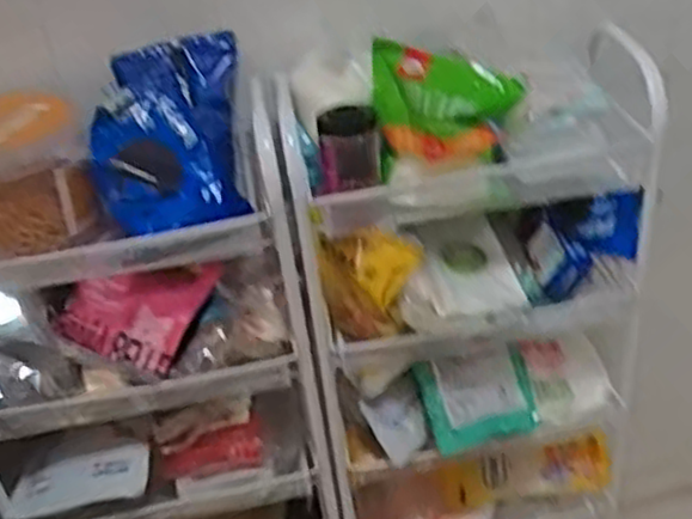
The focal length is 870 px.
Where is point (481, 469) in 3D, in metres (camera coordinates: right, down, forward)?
(0.210, 0.326, 1.341)

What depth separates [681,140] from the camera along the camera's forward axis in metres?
1.284

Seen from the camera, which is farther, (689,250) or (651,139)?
(689,250)

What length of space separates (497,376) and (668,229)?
0.418m

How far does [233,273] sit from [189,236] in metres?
0.136

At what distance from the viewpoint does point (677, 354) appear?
56.66 inches

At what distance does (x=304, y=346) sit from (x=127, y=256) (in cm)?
24.5

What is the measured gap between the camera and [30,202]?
3.134 feet

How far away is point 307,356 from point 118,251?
275 mm

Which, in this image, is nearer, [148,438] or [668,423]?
[148,438]

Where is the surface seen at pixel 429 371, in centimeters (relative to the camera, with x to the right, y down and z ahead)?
(11.0, 14.7, 113.8)

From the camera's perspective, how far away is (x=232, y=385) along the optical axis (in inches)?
39.87

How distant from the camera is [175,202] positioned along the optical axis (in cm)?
94.4

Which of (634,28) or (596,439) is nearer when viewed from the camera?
(634,28)

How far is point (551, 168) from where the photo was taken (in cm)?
94.5

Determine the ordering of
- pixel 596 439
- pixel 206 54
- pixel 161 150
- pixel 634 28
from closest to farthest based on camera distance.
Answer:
pixel 161 150, pixel 206 54, pixel 634 28, pixel 596 439

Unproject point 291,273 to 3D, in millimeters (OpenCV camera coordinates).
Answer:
(-64, 16, 1017)

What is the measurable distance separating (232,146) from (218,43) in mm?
130

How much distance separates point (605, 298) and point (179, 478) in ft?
1.897

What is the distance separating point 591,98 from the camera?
3.075 ft

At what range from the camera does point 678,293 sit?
55.23 inches

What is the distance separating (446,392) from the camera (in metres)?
1.132

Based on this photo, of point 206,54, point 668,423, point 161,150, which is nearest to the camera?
point 161,150
